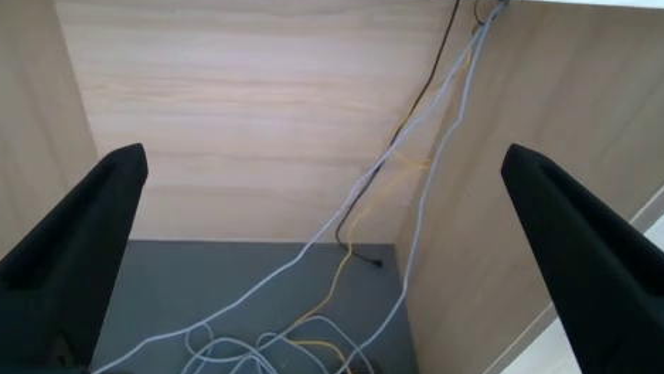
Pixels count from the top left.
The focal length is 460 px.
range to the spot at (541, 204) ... 4.7 inches
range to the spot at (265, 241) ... 49.5 inches
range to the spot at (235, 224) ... 46.7 inches
